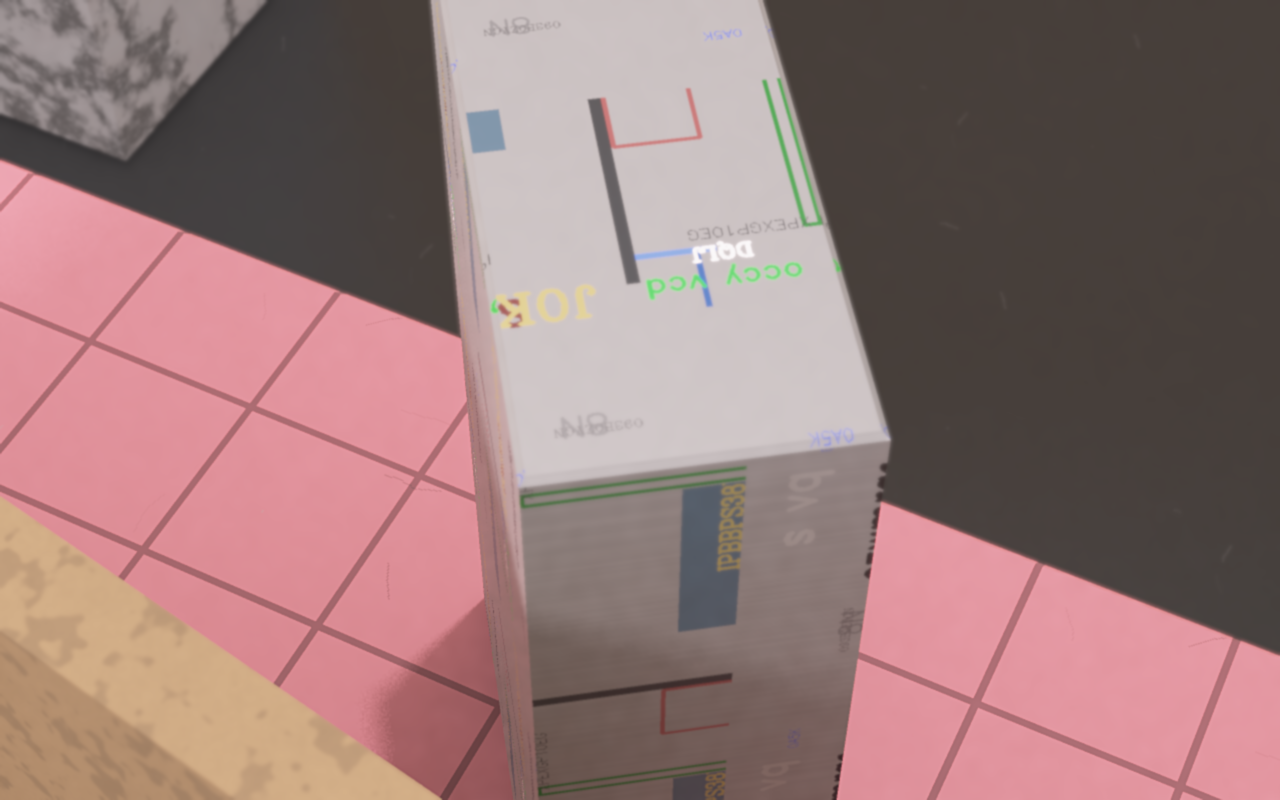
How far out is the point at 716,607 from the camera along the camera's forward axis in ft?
0.816

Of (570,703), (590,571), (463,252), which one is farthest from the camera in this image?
(463,252)

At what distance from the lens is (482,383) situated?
0.288 metres

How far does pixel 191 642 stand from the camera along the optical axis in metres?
0.207

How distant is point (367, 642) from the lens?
40.7cm

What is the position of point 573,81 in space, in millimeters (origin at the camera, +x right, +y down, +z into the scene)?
(-8, -36, 260)

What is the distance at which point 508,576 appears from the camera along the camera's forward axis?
282 mm

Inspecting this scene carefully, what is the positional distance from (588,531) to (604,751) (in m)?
0.046

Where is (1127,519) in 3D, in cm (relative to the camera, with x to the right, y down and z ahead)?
(30.2, 7.4, 141.1)

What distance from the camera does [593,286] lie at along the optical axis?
241 mm

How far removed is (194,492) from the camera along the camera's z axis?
42.8 cm

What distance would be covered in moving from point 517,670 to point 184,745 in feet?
0.308

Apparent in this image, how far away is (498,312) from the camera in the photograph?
0.239m

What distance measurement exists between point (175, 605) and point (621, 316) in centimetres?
19.7

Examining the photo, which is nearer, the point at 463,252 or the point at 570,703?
the point at 570,703

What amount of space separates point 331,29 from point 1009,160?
1.657ft

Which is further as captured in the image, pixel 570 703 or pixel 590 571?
pixel 570 703

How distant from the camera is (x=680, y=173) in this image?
0.825ft

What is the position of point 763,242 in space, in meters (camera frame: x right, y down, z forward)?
(0.013, -0.017, 0.245)

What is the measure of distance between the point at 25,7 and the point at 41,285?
111.8 cm

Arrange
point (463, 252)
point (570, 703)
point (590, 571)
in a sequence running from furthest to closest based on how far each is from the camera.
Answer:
point (463, 252) > point (570, 703) > point (590, 571)

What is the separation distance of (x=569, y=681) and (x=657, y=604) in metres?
0.017
